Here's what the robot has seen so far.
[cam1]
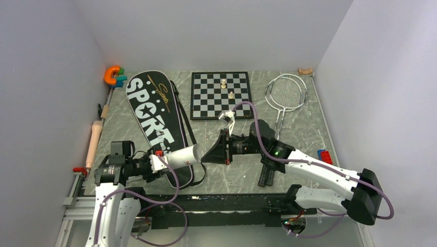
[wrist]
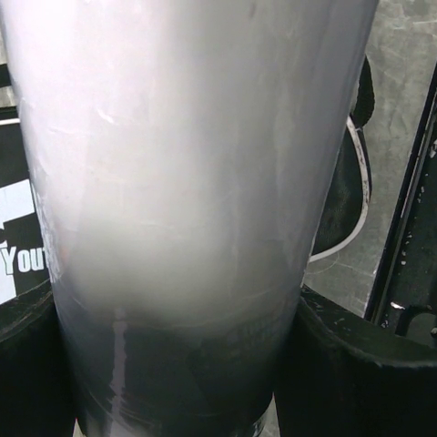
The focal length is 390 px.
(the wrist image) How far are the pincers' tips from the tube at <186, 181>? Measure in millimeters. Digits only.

93

